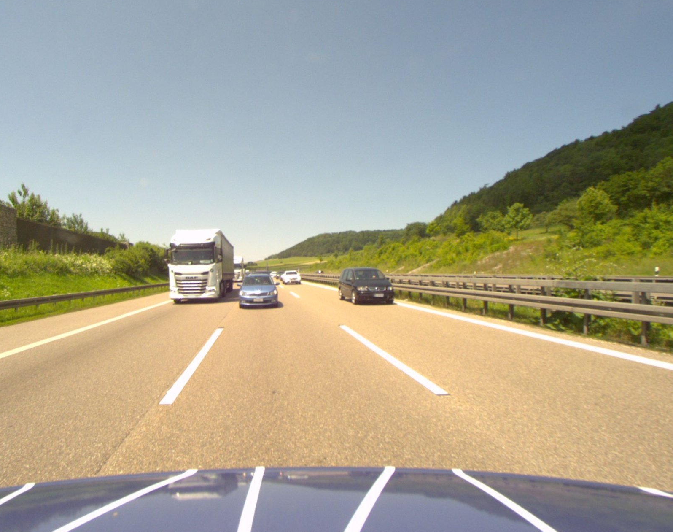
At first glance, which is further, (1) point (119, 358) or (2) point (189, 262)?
(2) point (189, 262)

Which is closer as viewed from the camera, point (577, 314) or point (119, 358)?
point (119, 358)

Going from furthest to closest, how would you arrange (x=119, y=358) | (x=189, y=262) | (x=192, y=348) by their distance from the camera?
(x=189, y=262), (x=192, y=348), (x=119, y=358)

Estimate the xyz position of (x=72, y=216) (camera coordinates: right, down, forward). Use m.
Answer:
(-28.74, -5.39, 36.86)

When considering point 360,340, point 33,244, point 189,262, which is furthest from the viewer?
point 33,244

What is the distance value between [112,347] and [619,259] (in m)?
43.0

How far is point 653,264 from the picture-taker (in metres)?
35.3

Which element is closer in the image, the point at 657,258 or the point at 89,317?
the point at 89,317

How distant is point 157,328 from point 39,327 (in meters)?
4.23

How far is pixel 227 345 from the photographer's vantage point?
27.5ft

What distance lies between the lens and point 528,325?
1190cm

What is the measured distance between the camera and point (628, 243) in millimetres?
40320

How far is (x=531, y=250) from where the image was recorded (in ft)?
169

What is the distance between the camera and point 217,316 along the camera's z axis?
45.5ft

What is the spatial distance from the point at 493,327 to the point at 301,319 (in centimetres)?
555

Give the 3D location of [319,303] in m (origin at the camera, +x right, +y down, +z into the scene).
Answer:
(-1.04, 1.83, 19.06)

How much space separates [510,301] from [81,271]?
26859 millimetres

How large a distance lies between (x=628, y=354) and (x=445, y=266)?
2388 inches

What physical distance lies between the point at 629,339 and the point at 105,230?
50.8m

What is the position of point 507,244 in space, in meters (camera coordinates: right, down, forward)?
(23.94, -3.07, 62.98)

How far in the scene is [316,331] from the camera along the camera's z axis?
10.4 m

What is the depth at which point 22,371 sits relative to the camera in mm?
5857

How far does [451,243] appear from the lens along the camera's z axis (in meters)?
84.7
